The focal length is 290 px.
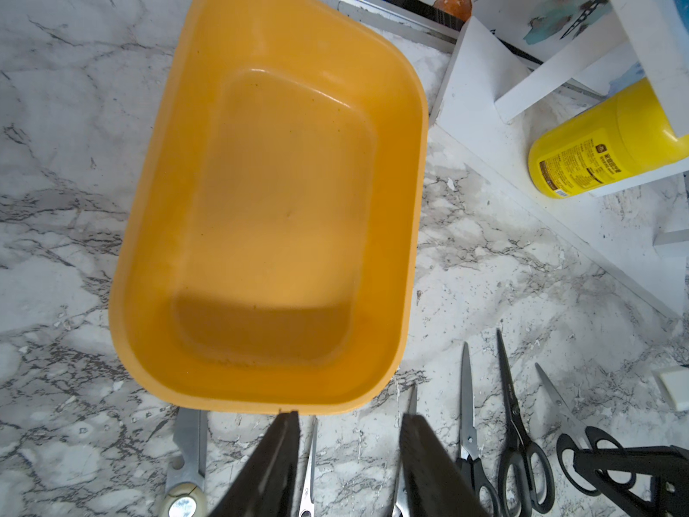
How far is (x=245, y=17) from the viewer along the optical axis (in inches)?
8.36

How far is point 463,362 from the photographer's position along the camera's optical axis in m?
0.29

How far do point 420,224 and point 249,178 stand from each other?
0.17 metres

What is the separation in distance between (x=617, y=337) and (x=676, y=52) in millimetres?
357

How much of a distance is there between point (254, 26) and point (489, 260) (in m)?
0.30

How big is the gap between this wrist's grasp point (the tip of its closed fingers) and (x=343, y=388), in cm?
10.1

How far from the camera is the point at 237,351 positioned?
0.702ft

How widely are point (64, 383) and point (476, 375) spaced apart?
333mm

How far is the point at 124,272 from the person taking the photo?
0.14 metres

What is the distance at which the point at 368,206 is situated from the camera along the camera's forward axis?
268 millimetres

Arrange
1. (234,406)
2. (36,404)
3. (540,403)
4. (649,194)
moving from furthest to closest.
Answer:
(649,194) > (540,403) > (36,404) > (234,406)

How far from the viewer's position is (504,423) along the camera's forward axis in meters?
0.30

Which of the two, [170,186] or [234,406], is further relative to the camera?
[170,186]

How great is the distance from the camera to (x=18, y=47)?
194 millimetres

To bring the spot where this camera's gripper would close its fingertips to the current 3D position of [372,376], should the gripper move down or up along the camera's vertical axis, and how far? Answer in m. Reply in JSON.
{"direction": "down", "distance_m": 0.023}

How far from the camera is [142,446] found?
0.620 feet

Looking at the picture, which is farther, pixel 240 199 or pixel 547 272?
pixel 547 272

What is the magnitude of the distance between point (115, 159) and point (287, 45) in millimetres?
153

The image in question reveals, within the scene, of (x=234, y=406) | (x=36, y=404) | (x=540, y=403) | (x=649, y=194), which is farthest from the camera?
(x=649, y=194)

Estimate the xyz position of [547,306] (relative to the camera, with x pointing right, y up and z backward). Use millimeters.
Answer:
(245, -54, -346)

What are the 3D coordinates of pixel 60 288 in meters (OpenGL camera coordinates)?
(-0.180, -0.018, -0.185)

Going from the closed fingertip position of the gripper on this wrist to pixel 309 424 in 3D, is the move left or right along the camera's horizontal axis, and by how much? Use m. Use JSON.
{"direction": "left", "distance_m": 0.029}

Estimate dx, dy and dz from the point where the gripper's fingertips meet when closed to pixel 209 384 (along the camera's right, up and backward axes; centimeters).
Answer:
(-7.8, -1.6, -7.1)

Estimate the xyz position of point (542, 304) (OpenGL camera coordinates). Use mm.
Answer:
(237, -51, -343)

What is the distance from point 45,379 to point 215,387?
0.11 m

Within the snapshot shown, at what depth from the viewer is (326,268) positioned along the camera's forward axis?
0.25 m

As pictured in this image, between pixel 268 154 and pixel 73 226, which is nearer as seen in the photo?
pixel 73 226
